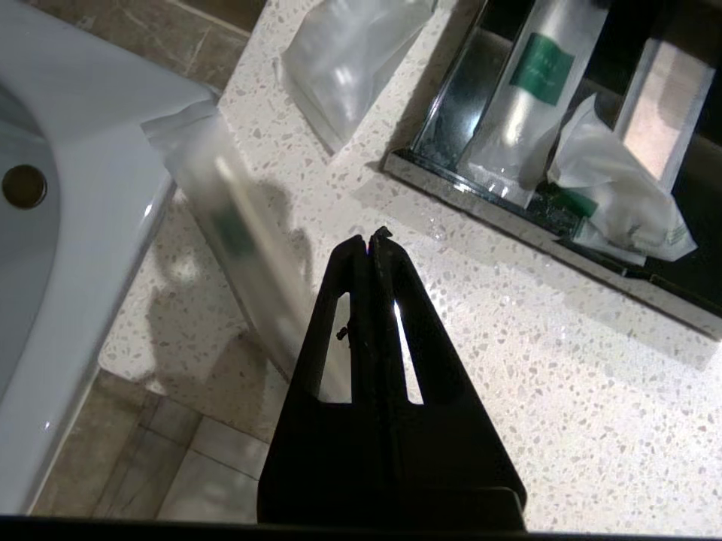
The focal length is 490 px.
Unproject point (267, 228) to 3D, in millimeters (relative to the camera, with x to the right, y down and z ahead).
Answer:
(-50, -22, 255)

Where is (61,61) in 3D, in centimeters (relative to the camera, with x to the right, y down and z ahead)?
(-30.8, -21.5, 47.9)

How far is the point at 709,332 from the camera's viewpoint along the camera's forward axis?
0.893ft

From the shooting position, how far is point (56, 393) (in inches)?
18.50

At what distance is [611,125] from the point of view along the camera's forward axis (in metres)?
0.264

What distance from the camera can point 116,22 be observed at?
1.669 ft

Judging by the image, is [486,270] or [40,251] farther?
[40,251]

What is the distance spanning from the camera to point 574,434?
0.274 metres

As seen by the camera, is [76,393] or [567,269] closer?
[567,269]

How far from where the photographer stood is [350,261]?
0.120 meters

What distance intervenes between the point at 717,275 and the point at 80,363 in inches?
20.84

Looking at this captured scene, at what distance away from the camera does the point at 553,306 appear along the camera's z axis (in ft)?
0.903

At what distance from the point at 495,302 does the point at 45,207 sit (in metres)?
0.889

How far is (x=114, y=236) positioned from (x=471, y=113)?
377 millimetres

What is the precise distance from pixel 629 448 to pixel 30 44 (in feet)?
2.040

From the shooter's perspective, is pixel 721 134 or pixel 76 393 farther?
pixel 76 393

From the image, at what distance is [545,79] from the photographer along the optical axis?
25.3 cm
